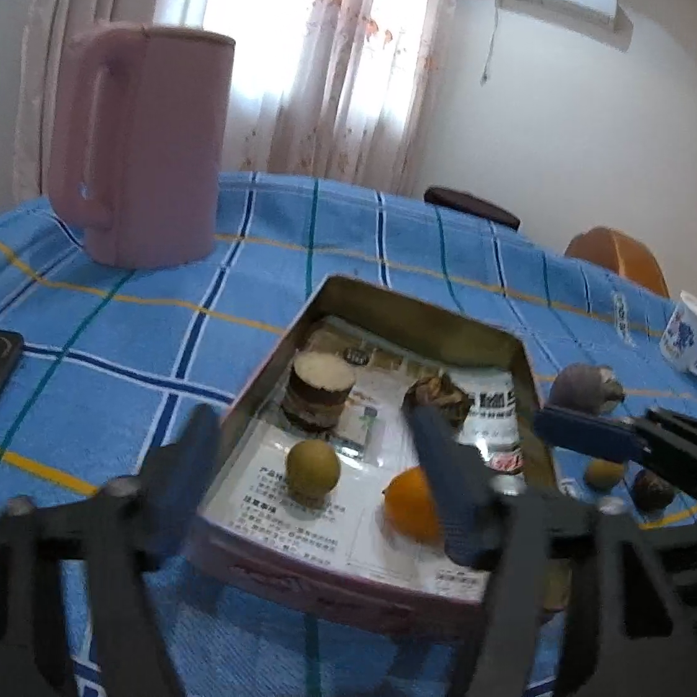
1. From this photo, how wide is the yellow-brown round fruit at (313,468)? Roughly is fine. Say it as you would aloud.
twenty-three millimetres
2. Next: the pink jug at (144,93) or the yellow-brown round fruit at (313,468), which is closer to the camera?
the yellow-brown round fruit
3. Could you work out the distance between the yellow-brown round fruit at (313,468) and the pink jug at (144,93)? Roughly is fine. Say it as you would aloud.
two hundred eighty-six millimetres
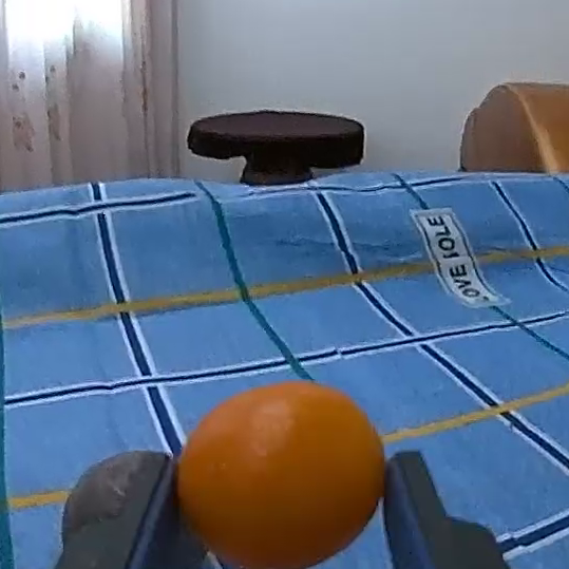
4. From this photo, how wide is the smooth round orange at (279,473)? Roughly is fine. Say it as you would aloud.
thirty-seven millimetres
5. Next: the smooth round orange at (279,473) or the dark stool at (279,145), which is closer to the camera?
the smooth round orange
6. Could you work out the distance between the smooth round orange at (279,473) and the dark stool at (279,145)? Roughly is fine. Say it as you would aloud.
two thousand fifteen millimetres
